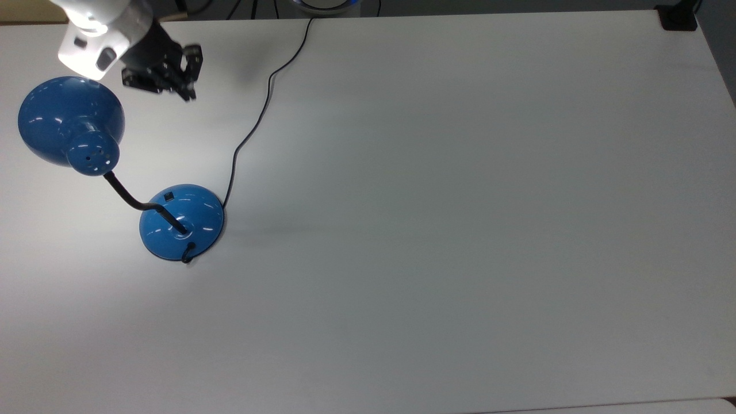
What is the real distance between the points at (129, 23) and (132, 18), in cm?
0.7
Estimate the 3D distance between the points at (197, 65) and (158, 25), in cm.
8.7
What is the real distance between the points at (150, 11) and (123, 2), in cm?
5.1
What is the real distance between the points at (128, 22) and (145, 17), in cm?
2.7
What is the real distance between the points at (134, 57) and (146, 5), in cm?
7.1
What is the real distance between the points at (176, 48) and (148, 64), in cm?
5.0
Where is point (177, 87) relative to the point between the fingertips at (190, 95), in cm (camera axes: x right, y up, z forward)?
-0.7, 0.4, -3.6
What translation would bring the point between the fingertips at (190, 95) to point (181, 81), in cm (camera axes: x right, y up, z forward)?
0.6, 0.9, -5.3
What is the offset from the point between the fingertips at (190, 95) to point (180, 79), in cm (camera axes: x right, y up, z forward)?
0.6, 1.1, -5.8
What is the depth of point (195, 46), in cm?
75.4
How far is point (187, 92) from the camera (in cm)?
81.7
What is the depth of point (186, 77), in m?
0.789
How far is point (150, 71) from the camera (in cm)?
73.8
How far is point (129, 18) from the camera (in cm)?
62.7
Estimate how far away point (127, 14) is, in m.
0.621
